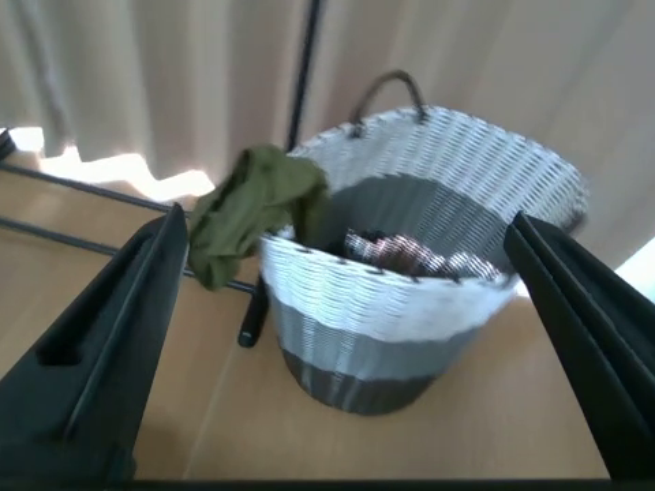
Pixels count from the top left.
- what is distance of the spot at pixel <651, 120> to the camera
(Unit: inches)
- 32.1 inches.
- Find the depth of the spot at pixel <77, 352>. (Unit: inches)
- 4.7 inches.
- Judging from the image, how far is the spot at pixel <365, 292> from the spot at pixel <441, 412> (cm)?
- 52.4 centimetres.
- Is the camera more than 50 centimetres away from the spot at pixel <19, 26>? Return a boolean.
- True
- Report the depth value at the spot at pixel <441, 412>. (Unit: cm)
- 91.2 centimetres.
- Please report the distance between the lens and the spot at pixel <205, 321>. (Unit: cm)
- 92.2 centimetres.
